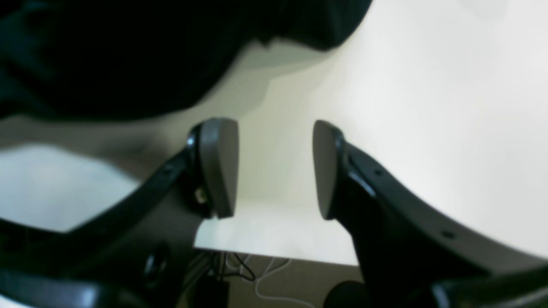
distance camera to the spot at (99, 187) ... 7.1 inches
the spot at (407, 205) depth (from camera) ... 2.6 inches
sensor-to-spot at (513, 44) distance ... 9.3 inches
